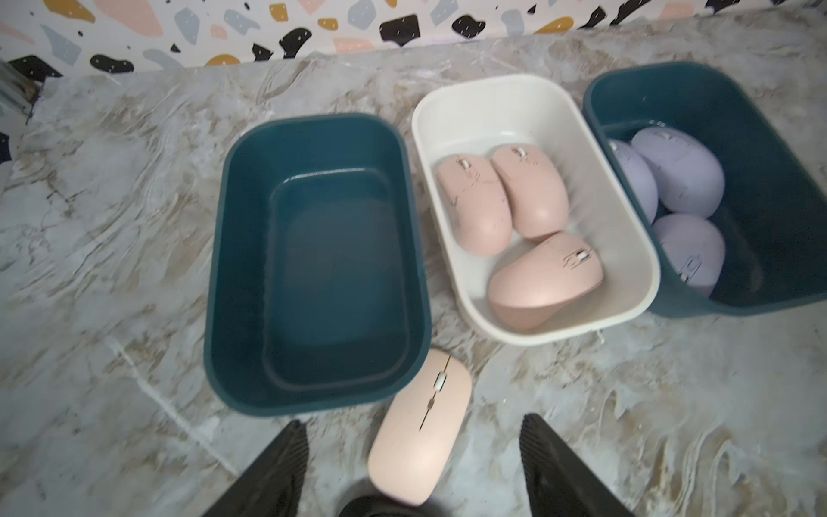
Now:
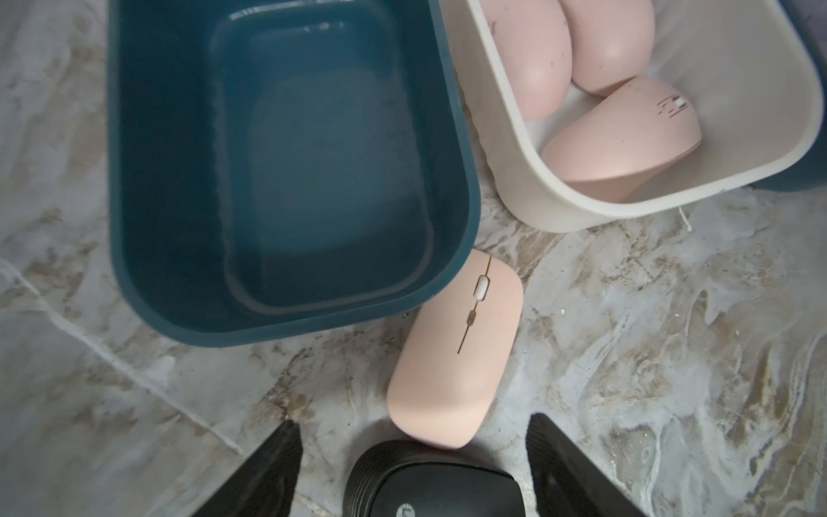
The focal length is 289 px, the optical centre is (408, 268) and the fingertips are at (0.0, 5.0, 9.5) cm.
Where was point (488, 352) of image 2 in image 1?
[441, 431]
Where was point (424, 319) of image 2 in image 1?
[398, 401]
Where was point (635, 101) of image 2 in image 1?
[549, 255]
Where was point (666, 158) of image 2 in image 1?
[571, 295]
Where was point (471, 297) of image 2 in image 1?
[432, 388]
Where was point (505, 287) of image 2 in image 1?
[458, 381]
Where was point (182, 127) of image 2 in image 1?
[247, 258]
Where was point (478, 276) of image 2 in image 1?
[438, 372]
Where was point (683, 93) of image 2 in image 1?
[589, 246]
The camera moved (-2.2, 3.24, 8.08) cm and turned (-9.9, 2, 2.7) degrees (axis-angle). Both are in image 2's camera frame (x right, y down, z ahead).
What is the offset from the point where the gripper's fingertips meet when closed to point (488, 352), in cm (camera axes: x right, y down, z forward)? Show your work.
Same point in image 1: (441, 431)
Lens distortion: small
Corrected for the turn = (441, 431) rotated by (9.9, -2, -2.7) degrees = (435, 369)
Shift in x = 435 - 488 = -53 px
Pixels from centre = 435 - 408 = 27 px
Depth = (focal length × move right - pixels from centre × move ahead) / shift = (289 × (-2.2) - 27 × 8.08) / (-53) = (-635.8 - 218.16) / (-53) = -853.96 / (-53) = 16.1 cm
Right of the camera ≈ 4.4 cm
Down from the camera ≈ 4.3 cm
From the fingertips = (right, down, depth) - fingertips = (4.4, 4.3, 16.1) - (0.0, 5.0, 9.5) = (4.4, -0.7, 6.6) cm
Between the fingers? no
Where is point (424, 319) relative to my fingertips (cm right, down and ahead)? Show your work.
Same point in image 1: (398, 401)
Lens distortion: small
Corrected for the turn = (398, 401) rotated by (9.9, -2, -2.7) degrees = (394, 345)
Shift in x = 394 - 424 = -30 px
Pixels from centre = 394 - 408 = -14 px
Depth = (focal length × move right - pixels from centre × move ahead) / shift = (289 × (-2.2) - (-14) × 8.08) / (-30) = (-635.8 - (-113.12)) / (-30) = -522.68 / (-30) = 17.4 cm
Right of the camera ≈ 1.0 cm
Down from the camera ≈ 2.8 cm
From the fingertips = (right, down, depth) - fingertips = (1.0, 2.8, 17.4) - (0.0, 5.0, 9.5) = (1.0, -2.2, 7.9) cm
Between the fingers? no
